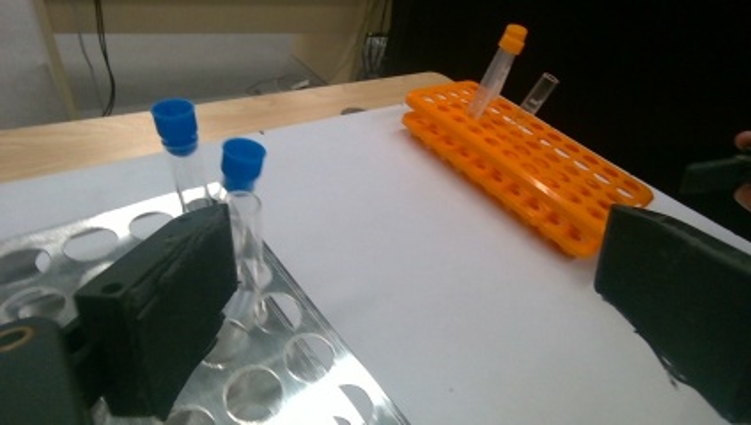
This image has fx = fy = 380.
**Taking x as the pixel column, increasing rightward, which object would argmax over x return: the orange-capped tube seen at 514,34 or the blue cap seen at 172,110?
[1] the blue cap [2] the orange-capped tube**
2

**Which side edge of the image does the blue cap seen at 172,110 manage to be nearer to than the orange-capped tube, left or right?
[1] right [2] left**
2

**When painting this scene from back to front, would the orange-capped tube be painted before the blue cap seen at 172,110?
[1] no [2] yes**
2

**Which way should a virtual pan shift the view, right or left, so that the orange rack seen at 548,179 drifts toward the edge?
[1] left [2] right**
1

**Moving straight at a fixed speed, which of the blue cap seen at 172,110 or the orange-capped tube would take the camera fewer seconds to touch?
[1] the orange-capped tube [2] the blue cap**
2

